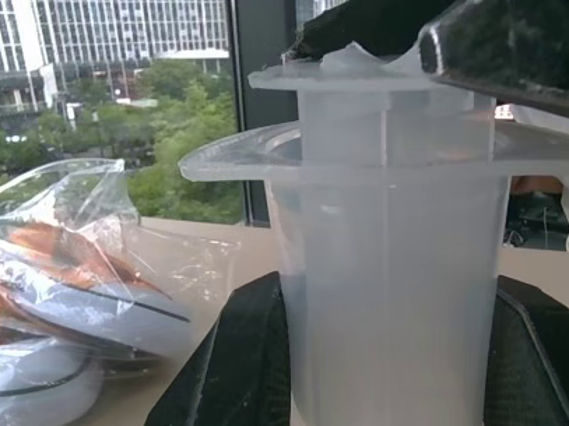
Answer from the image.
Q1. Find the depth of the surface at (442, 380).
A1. Somewhere near 3.1in.

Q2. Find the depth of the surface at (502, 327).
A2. Somewhere near 3.1in.

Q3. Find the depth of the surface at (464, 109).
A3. Somewhere near 2.9in.

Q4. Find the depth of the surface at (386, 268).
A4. Somewhere near 3.0in.

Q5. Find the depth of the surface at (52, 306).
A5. Somewhere near 13.3in.

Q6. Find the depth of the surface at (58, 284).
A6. Somewhere near 13.8in.

